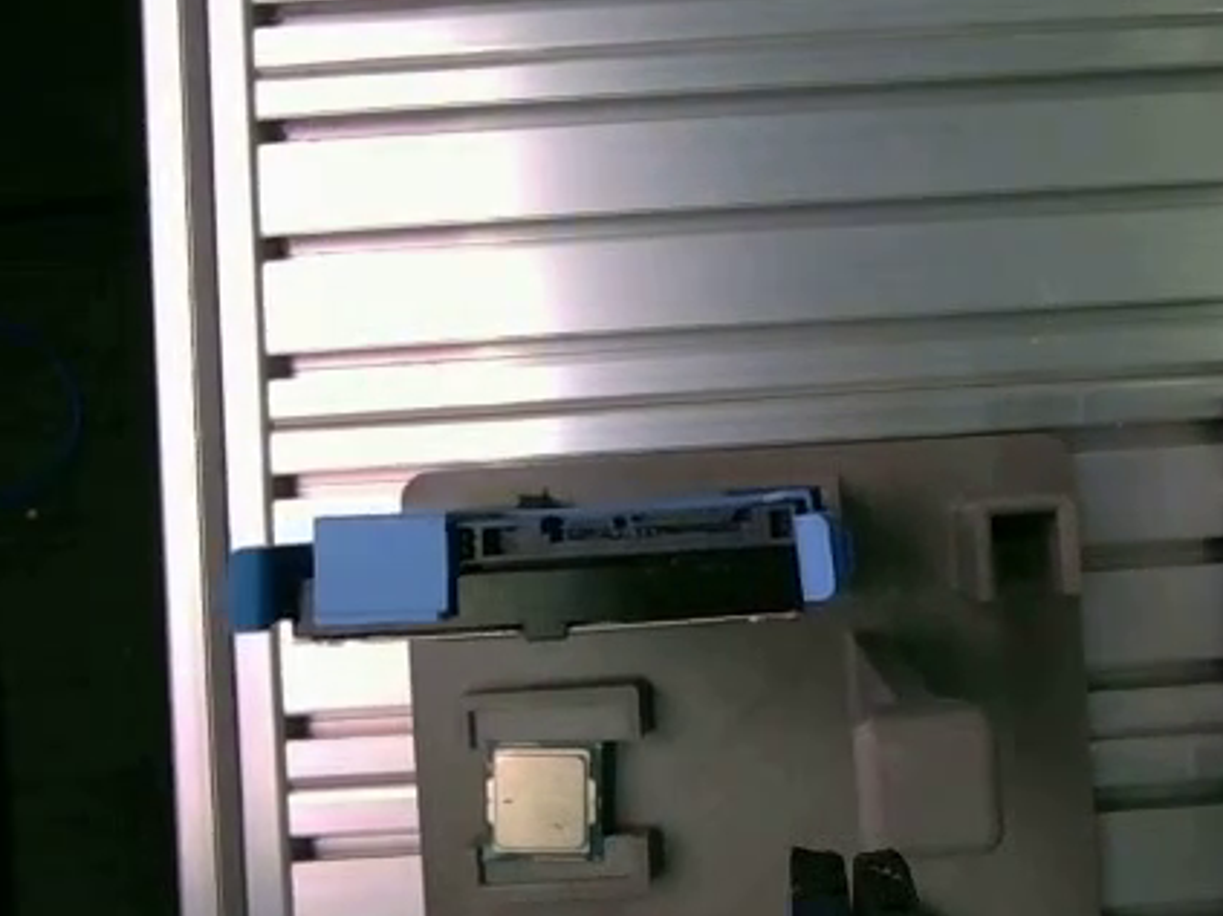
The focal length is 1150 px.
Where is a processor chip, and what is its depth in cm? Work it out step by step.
Location: (542, 787)
Endpoints: (487, 800), (597, 800)
Apparent size = 597 - 487 = 110 px
True size ≈ 3.4 cm
Distance from the camera = focal length × true size / apparent size = 1150 × 3.4 / 110 = 35.5 cm
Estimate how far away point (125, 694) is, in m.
1.15
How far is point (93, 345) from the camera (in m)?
1.17
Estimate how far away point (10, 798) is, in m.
1.14
